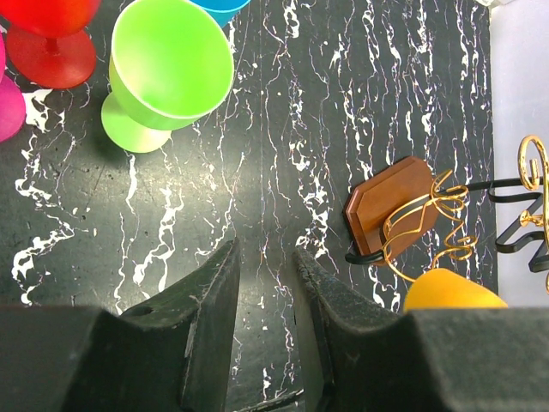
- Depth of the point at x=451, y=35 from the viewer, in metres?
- approximately 0.670 m
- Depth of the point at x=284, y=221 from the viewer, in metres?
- approximately 0.459 m
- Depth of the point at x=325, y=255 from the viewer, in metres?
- approximately 0.493 m
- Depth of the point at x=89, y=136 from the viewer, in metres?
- approximately 0.343 m
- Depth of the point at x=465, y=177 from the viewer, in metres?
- approximately 0.679 m
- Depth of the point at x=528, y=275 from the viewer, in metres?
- approximately 0.700 m
